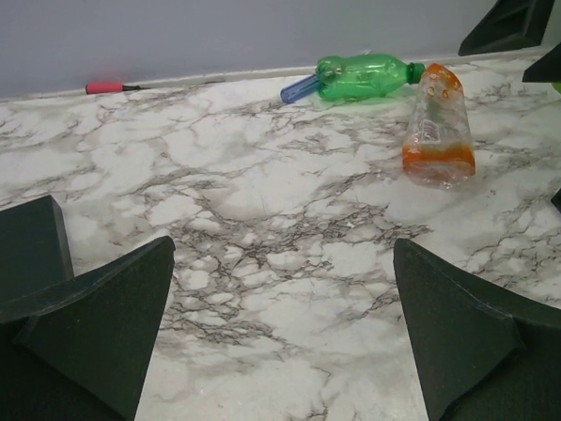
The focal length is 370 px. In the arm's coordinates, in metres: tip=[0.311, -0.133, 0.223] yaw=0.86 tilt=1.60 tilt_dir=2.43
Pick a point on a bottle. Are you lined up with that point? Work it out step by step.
Bottle: at (438, 155)
Going straight down, the gripper lands at: (285, 389)
Offset right in the picture ≈ 0.174 m
Offset up in the picture ≈ 0.245 m
Picture right, in the arm's axes = (cos(yaw), sin(yaw)) = (cos(0.86), sin(0.86)) = (0.652, 0.758)
Picture up, in the arm's axes = (-sin(yaw), cos(yaw)) = (-0.758, 0.652)
Move = offset right × picture right + offset up × picture up = 0.174 × (0.652, 0.758) + 0.245 × (-0.758, 0.652) = (-0.072, 0.292) m
New position = tip + move = (0.311, -0.133) + (-0.072, 0.292) = (0.239, 0.159) m
Distance to move = √((-0.072)² + 0.292²) = 0.301 m
Lined up (within 0.02 m)? 0.301 ≥ 0.02, so no
